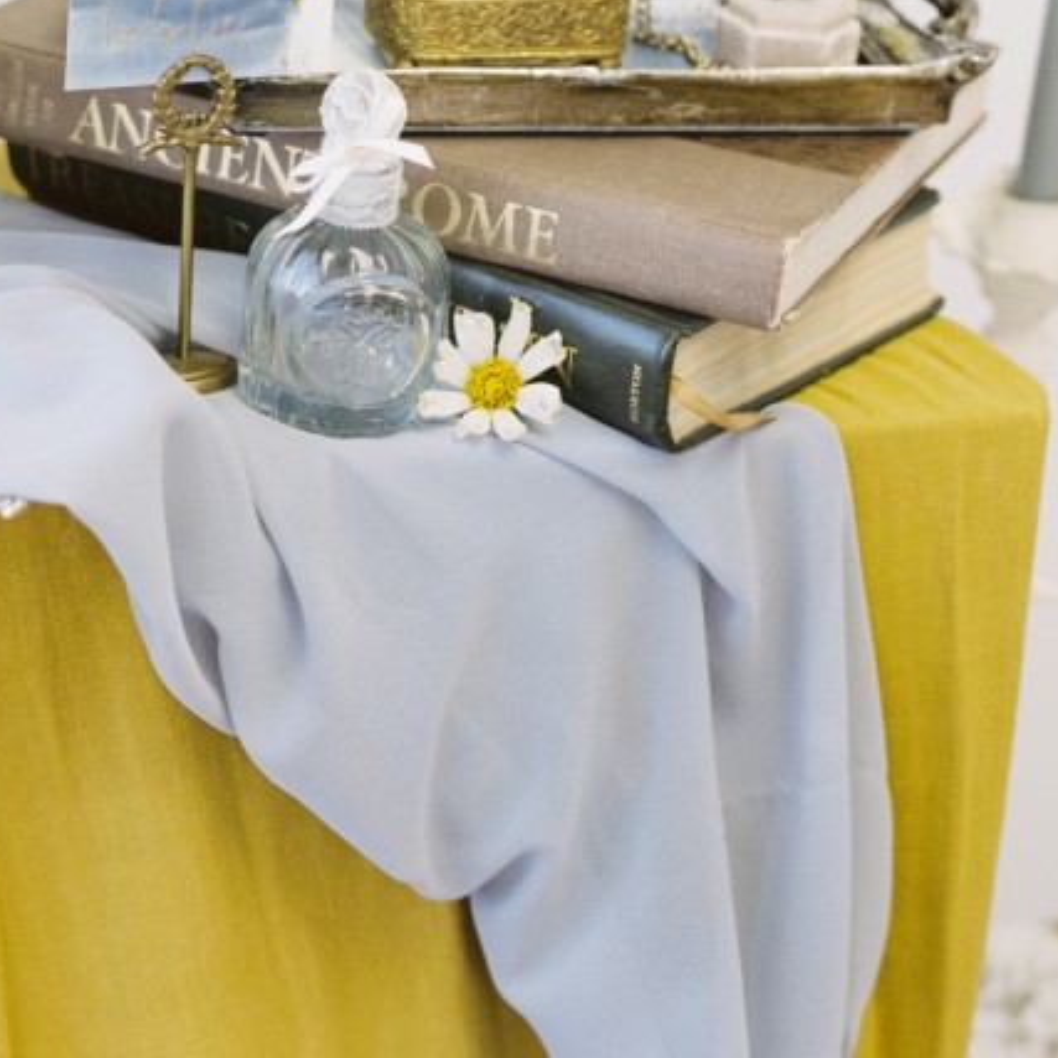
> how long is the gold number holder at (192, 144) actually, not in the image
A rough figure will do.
About 11 cm
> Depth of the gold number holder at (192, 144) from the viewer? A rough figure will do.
About 112 cm
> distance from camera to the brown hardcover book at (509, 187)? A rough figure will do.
About 114 cm
